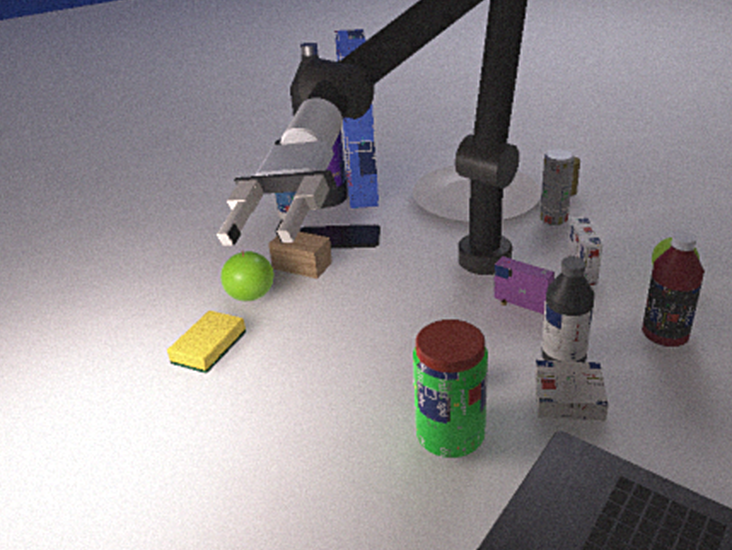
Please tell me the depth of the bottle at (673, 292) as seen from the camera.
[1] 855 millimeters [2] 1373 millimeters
1
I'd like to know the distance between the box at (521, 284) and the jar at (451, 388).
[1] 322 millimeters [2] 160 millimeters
1
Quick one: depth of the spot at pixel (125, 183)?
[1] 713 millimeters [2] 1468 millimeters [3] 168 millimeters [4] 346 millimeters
2
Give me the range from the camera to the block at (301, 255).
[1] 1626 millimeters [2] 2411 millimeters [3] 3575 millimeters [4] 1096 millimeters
4
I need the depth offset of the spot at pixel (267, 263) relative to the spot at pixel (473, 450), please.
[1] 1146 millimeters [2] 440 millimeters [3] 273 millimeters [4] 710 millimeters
3
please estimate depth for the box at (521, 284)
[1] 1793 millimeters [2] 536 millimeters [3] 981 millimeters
3
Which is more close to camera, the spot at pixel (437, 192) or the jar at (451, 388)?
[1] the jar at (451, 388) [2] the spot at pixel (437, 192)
1
